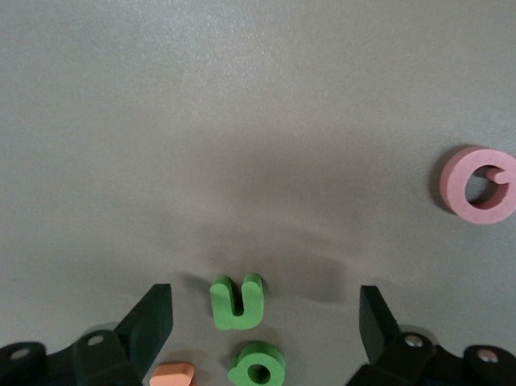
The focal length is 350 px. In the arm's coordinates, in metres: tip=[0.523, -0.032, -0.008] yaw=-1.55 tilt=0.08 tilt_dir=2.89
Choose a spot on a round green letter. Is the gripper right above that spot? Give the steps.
Round green letter: at (258, 366)
Where the gripper would land: (265, 306)
Error right in the picture ~ -0.004 m
Error up in the picture ~ -0.034 m
Picture right, in the arm's axes = (cos(yaw), sin(yaw)) = (cos(-1.55), sin(-1.55)) = (0.021, -1.000)
Picture up, in the arm's axes = (-sin(yaw), cos(yaw)) = (1.000, 0.021)
Move = error right * picture right + error up * picture up = -0.004 * (0.021, -1.000) + (-0.034) * (1.000, 0.021) = (-0.034, 0.003) m
Target = tip + move = (0.523, -0.032) + (-0.034, 0.003) = (0.489, -0.029) m
Length of the move = sqrt((-0.034)**2 + 0.003**2) = 0.034 m
Lined up (within 0.02 m)? 0.034 >= 0.02, so no
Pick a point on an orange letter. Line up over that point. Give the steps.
Orange letter: at (173, 374)
Where the gripper would land: (265, 306)
Error right in the picture ~ -0.046 m
Error up in the picture ~ -0.034 m
Picture right, in the arm's axes = (cos(yaw), sin(yaw)) = (cos(-1.55), sin(-1.55)) = (0.021, -1.000)
Picture up, in the arm's axes = (-sin(yaw), cos(yaw)) = (1.000, 0.021)
Move = error right * picture right + error up * picture up = -0.046 * (0.021, -1.000) + (-0.034) * (1.000, 0.021) = (-0.035, 0.045) m
Target = tip + move = (0.523, -0.032) + (-0.035, 0.045) = (0.488, 0.013) m
Length of the move = sqrt((-0.035)**2 + 0.045**2) = 0.057 m
Already lined up (within 0.02 m)? 0.057 >= 0.02, so no
